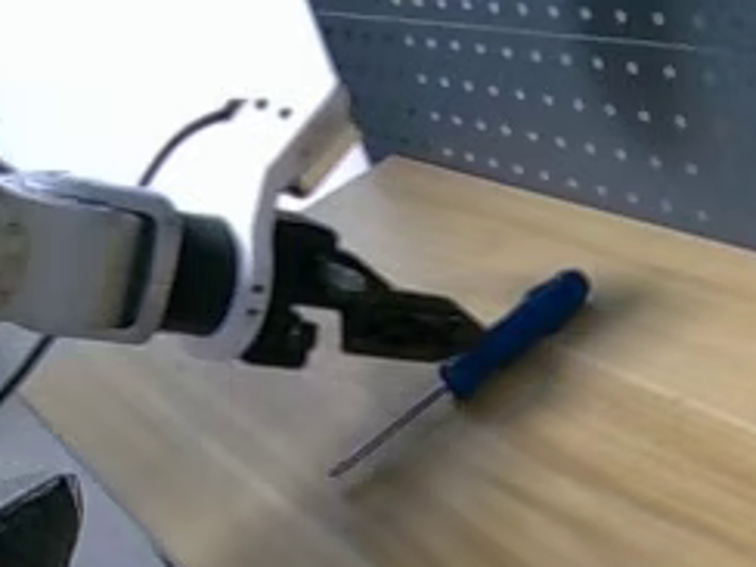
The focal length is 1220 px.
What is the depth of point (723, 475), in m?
0.44
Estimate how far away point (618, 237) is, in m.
0.62
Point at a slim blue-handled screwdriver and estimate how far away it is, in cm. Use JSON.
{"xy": [556, 302], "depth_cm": 56.5}
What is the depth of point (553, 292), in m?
0.57
